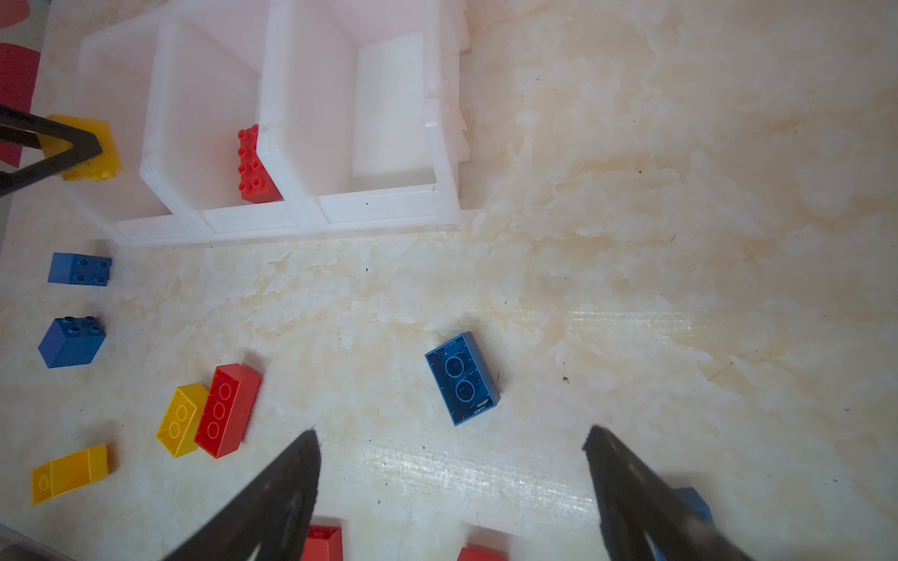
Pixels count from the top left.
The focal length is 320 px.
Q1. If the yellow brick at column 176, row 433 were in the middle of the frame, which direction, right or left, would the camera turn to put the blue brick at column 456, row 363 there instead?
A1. right

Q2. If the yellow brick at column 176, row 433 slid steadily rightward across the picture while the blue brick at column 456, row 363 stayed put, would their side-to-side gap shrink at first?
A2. yes

